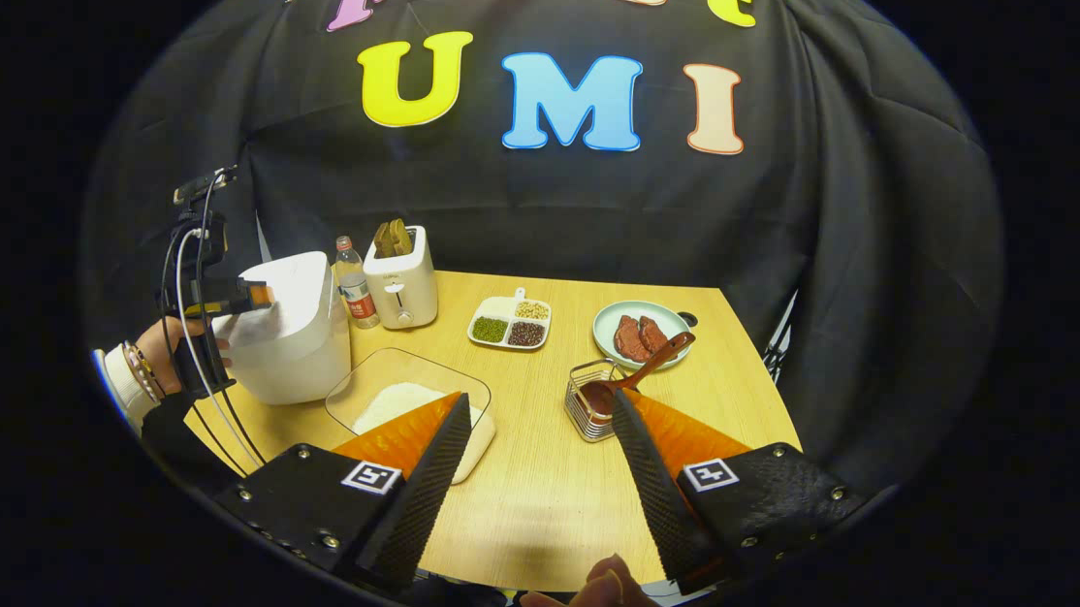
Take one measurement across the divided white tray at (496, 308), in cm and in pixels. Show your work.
True span ≈ 15.7 cm
Edge pixels: (475, 312), (549, 322)
Span in pixels = √((549 − 475)² + (322 − 312)²) = 75 px
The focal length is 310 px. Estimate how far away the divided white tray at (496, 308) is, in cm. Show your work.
Depth = focal length × true span ÷ span in pixels = 310 × 15.7 ÷ 75 = 64.9 cm
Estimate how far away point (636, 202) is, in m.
0.76
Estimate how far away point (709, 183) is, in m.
0.71
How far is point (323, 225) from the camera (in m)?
0.79
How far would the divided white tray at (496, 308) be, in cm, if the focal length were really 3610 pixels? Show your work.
Depth = focal length × true span ÷ span in pixels = 3610 × 15.7 ÷ 75 = 755.7 cm
